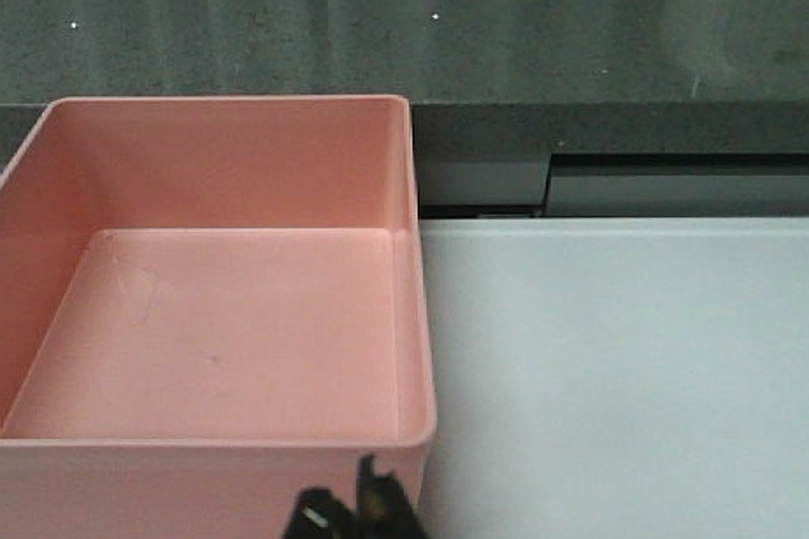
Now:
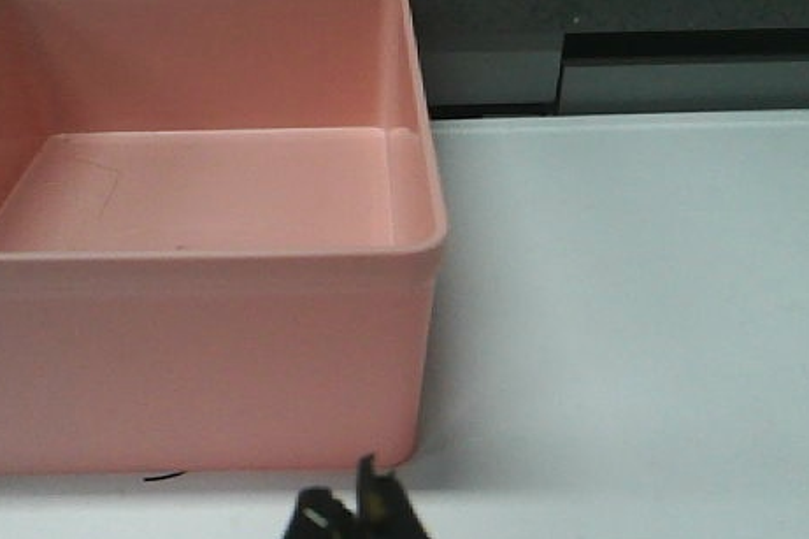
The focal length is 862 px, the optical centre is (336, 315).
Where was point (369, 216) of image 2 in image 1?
[375, 327]
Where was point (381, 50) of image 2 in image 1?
[388, 168]
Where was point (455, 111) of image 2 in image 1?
[452, 210]
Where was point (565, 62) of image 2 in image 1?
[552, 172]
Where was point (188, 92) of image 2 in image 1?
[217, 198]
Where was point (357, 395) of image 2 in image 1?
hidden
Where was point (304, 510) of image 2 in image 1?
on the gripper
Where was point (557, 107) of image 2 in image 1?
[544, 209]
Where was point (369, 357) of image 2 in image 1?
hidden
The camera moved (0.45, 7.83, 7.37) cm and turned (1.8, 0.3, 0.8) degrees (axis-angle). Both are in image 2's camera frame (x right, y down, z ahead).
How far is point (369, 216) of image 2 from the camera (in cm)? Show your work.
Match in image 1: (375, 327)
Lens distortion: small
Without the rotation = (375, 327) rotated by (-1.8, -0.3, -0.8) degrees = (371, 354)
Parallax in y = 354 - 216 = 138 px
Pixels from centre = 354 - 315 = 39 px
Depth = (focal length · move down - pixels from centre · move ahead) / parallax = (862 · 7.83 - 39 · 7.37) / 138 = (6749.46 - 287.43) / 138 = 6462.03 / 138 = 46.8 cm
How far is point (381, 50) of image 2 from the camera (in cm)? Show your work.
Match in image 1: (388, 168)
Lens distortion: small
Without the rotation = (388, 168) rotated by (-1.8, -0.3, -0.8) degrees = (381, 195)
Parallax in y = 195 - 50 = 145 px
Pixels from centre = 195 - 315 = -120 px
Depth = (focal length · move down - pixels from centre · move ahead) / parallax = (862 · 7.83 - (-120) · 7.37) / 145 = (6749.46 - (-884.4)) / 145 = 7633.86 / 145 = 52.6 cm
